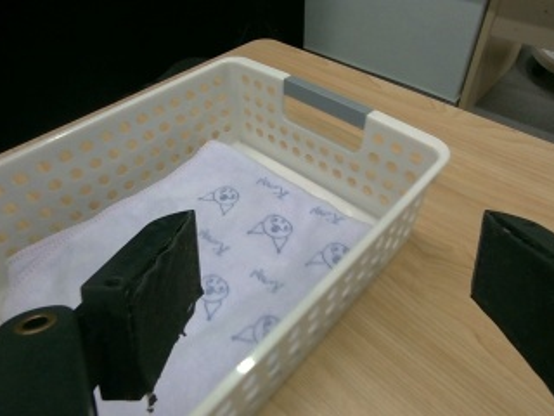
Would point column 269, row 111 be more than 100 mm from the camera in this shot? Yes.
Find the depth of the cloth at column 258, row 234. 25.2 cm.
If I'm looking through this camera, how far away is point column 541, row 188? 30.7 cm.
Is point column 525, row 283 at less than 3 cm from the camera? No.
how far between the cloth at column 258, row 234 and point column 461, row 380 14.9 cm.
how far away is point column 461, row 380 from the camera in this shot 20.8 cm.
